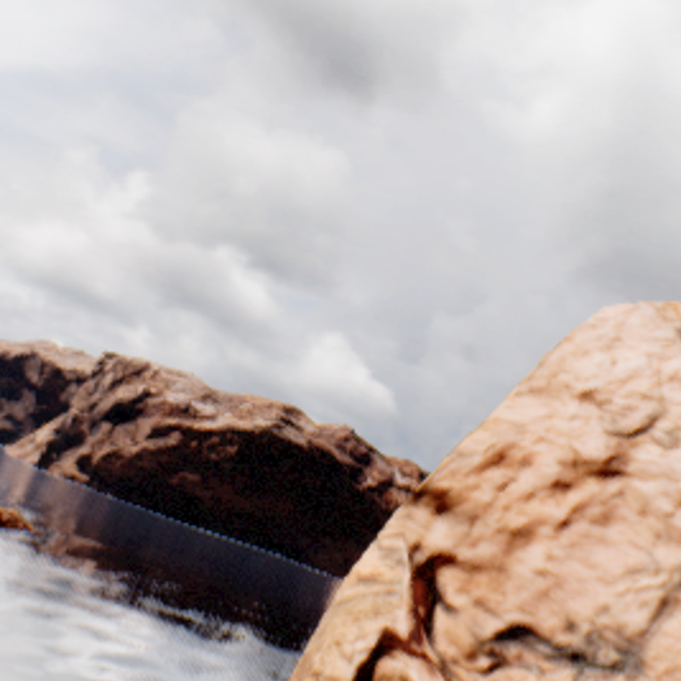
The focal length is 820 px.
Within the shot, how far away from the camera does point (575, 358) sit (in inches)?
2166

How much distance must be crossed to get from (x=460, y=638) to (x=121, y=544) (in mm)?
32425

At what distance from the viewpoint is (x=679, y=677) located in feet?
135

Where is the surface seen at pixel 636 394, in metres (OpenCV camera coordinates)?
(18.29, 2.78, 51.96)

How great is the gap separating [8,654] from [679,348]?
40844 millimetres

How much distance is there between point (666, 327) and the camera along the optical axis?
2170 inches

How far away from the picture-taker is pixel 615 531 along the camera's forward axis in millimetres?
47041

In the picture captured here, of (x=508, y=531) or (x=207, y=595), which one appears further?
(x=207, y=595)

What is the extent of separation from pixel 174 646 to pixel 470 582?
15530mm

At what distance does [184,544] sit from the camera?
80.8 m

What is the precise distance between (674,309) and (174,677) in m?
38.3

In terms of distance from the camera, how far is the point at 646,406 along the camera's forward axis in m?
51.2

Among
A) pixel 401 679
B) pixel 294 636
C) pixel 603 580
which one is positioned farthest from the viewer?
pixel 294 636

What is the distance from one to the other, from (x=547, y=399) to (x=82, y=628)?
2939cm

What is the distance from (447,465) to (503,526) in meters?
4.80

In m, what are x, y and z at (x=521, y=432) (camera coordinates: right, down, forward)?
(11.06, 5.01, 51.84)

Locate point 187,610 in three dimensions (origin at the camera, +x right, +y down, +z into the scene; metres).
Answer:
(-9.00, 15.18, 53.07)

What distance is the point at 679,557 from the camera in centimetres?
4505

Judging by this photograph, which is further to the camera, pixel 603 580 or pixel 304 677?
pixel 603 580

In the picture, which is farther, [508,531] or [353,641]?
[508,531]

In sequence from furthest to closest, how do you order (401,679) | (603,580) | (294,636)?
1. (294,636)
2. (603,580)
3. (401,679)

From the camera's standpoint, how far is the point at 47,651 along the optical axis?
120 ft

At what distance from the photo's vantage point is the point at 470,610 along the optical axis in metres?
46.6
